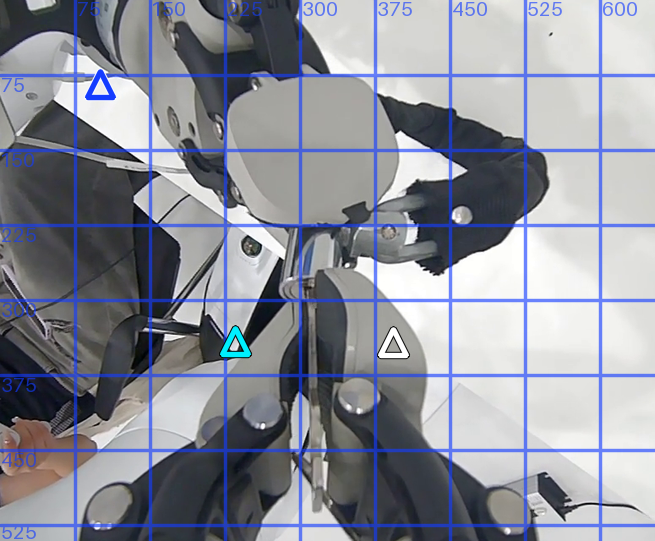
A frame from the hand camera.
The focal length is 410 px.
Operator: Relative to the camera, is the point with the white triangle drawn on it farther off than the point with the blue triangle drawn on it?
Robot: no
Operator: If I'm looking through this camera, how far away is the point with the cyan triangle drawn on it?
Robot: 37.6 inches
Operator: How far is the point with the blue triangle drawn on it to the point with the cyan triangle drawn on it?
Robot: 24.2 inches
